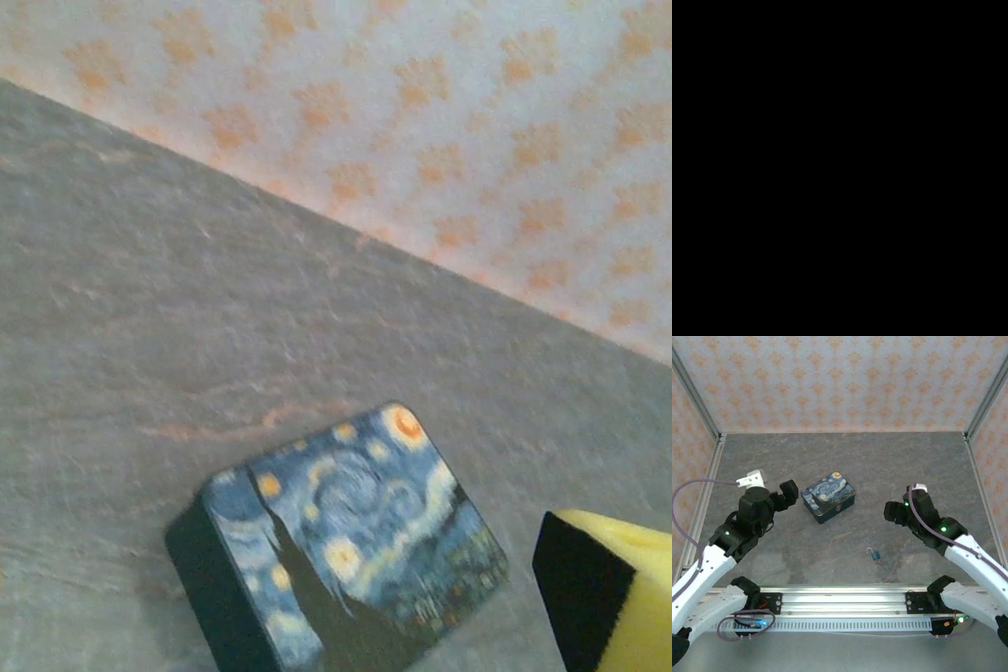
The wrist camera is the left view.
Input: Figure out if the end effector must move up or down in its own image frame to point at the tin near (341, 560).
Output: down
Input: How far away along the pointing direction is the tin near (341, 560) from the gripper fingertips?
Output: ~14.3 cm
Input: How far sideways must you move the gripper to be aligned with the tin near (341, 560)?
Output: 4.2 cm to the right
